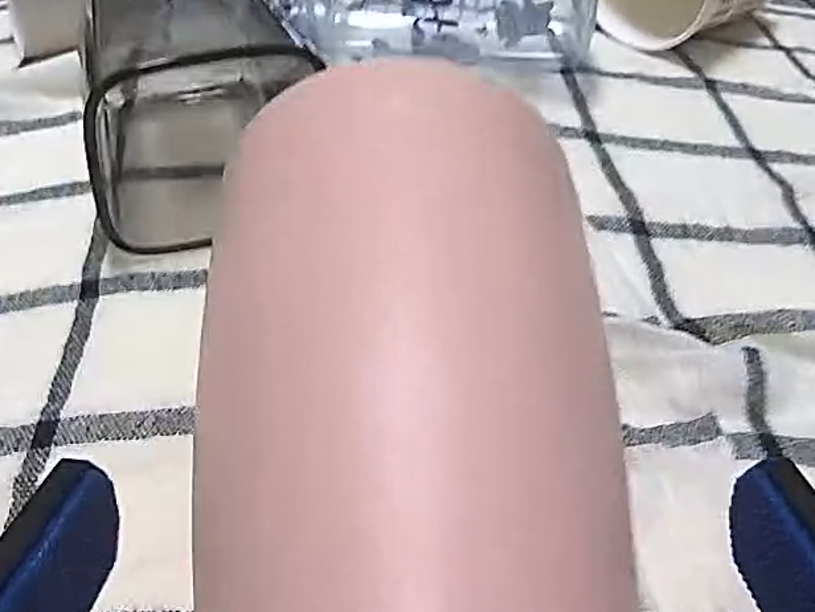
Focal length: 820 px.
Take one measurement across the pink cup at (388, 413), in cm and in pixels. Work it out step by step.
True size ≈ 6.0 cm
Edge pixels: (196, 421), (618, 404)
Apparent size = √((618 − 196)² + (421 − 404)²) = 422 px
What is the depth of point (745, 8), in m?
0.360
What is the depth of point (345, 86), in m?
0.144
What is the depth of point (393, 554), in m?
0.083
